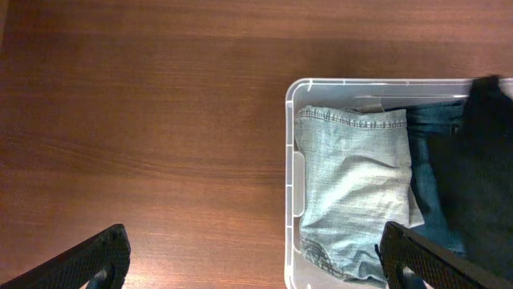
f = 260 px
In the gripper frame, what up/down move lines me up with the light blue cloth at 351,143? 9.0cm down.
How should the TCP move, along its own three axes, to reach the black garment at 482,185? 29.0cm to the right / 12.1cm down / 20.6cm forward.
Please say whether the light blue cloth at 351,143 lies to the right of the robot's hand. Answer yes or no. Yes.
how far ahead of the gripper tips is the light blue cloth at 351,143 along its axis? 26.7cm.
